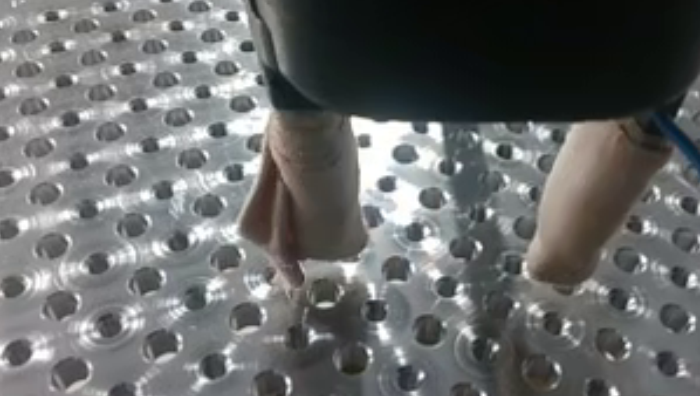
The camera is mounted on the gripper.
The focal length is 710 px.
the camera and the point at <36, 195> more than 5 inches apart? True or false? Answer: true
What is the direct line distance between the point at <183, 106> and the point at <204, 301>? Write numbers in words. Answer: three inches
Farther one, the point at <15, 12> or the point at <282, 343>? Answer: the point at <15, 12>
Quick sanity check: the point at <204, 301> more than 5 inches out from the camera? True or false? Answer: true
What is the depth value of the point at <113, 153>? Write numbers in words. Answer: nine inches
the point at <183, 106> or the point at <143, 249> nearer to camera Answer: the point at <143, 249>
